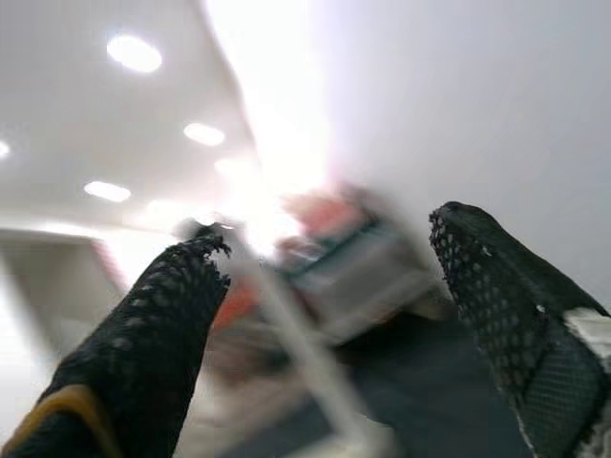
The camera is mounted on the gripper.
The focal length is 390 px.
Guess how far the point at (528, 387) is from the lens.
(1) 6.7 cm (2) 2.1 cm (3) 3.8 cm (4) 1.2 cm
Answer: 1
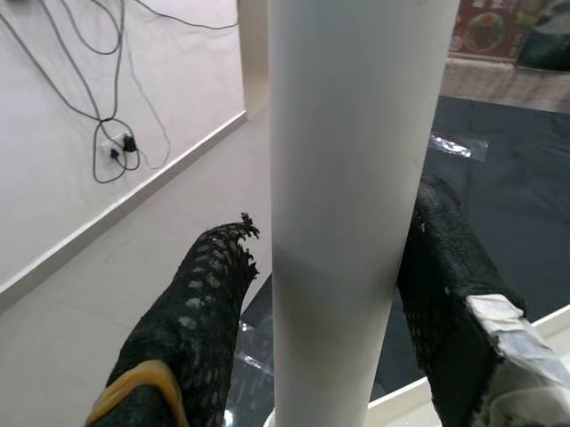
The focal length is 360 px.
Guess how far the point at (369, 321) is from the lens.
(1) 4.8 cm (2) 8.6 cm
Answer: 2
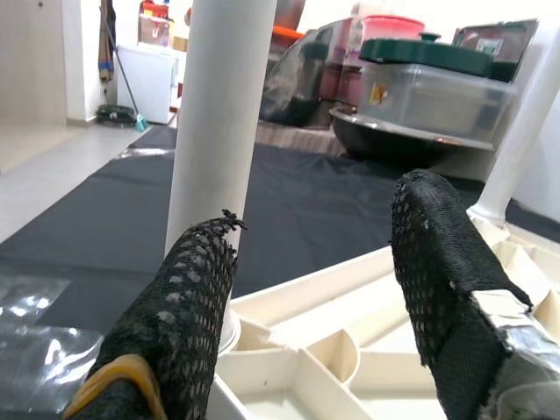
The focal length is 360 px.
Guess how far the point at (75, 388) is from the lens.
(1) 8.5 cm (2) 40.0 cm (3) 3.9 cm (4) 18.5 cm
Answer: 4
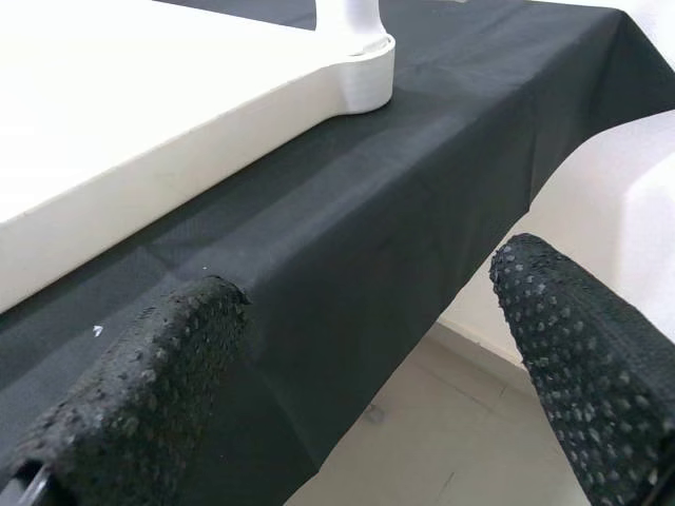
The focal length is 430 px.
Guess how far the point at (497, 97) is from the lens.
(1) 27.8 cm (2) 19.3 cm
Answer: 1
